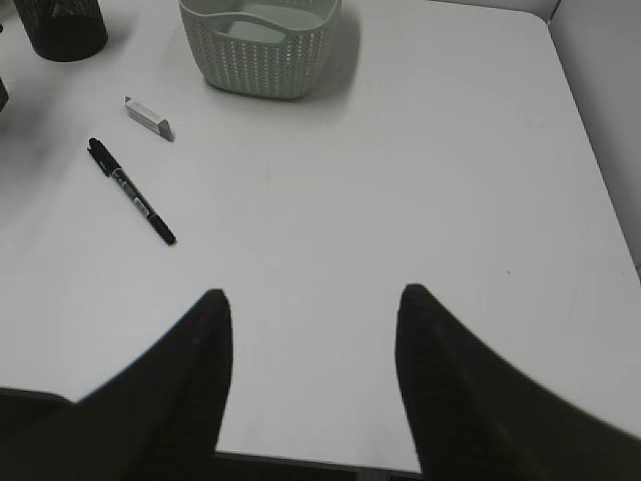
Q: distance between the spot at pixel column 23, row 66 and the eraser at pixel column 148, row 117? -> approx. 6.5 inches
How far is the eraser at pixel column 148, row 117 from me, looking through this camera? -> approx. 18.1 inches
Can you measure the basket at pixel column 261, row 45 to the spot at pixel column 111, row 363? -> approx. 11.5 inches
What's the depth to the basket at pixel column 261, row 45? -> approx. 17.6 inches
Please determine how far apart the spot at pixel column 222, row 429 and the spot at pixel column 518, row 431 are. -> approx. 11.2 inches
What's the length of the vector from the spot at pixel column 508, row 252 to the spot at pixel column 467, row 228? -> approx. 1.5 inches
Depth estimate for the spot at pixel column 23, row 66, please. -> approx. 20.0 inches
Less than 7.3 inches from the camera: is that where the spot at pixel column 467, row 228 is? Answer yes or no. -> no
